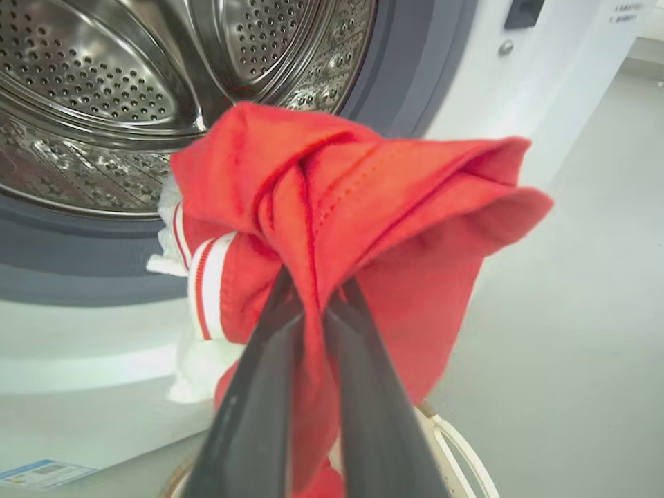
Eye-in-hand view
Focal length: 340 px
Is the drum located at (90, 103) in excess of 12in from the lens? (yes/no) yes
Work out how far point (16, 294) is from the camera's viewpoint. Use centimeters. 21cm
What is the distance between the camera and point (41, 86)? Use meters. 0.44m
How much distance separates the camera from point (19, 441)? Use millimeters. 303mm
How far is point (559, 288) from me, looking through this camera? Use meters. 0.65m
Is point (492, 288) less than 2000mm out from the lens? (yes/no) yes
